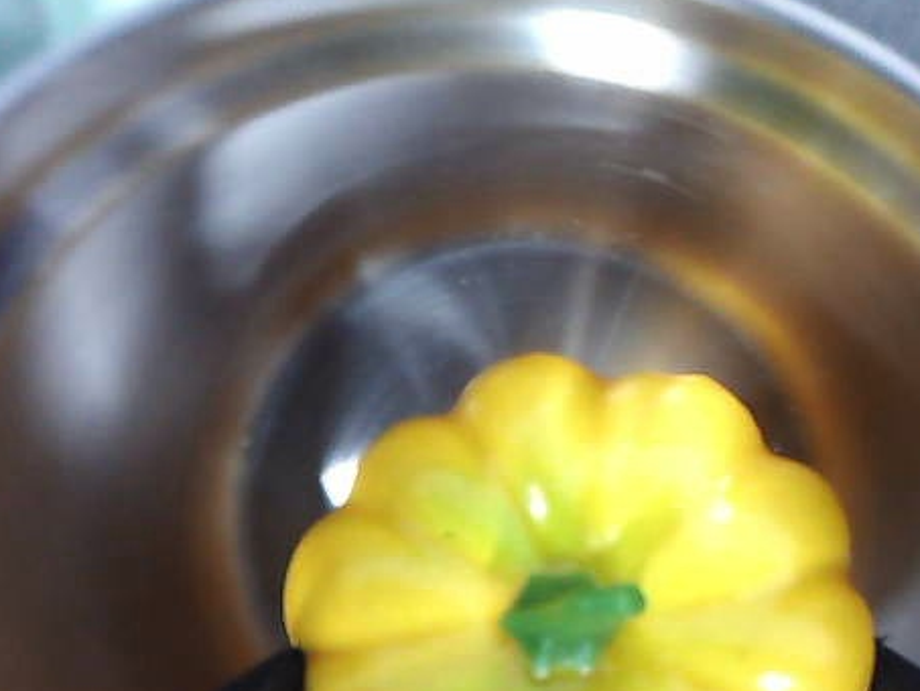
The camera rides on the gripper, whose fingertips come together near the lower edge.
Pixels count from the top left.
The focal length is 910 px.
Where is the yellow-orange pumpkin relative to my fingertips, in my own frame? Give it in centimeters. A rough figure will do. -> left by 0 / up by 2 / back by 2
